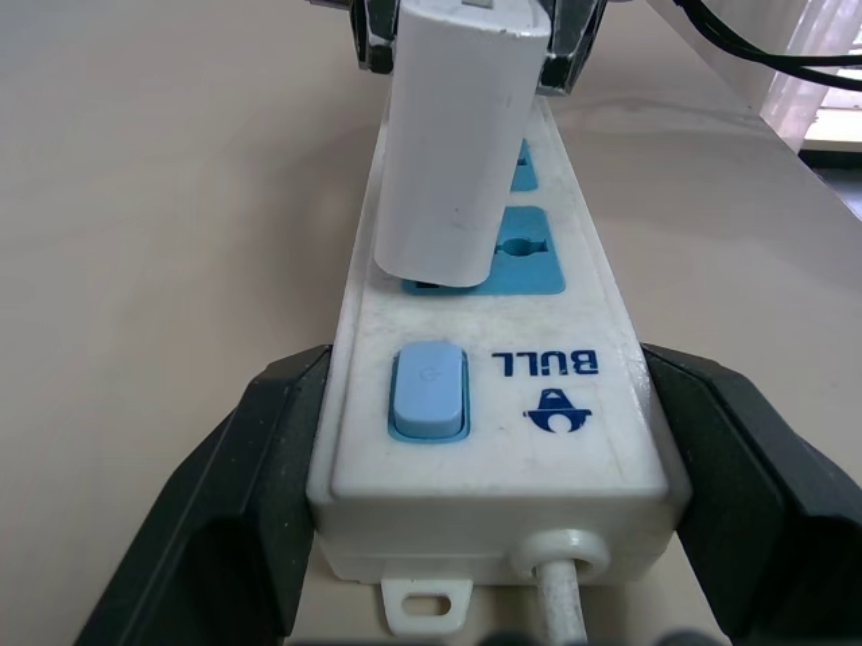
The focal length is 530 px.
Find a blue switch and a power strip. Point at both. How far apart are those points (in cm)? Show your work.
Blue switch: pixel (428, 380), depth: about 8.7 cm
Power strip: pixel (563, 470), depth: about 7.8 cm
Offset in the image plane: about 2.3 cm
Depth offset = 8.7 - 7.8 = 0.9 cm
Straight-line distance = sqrt(offset in the image plane^2 + depth offset^2) = sqrt(2.3^2 + 0.9^2) = 2.5 cm
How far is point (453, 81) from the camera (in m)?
0.074
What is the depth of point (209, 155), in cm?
21.0
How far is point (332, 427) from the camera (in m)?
0.086
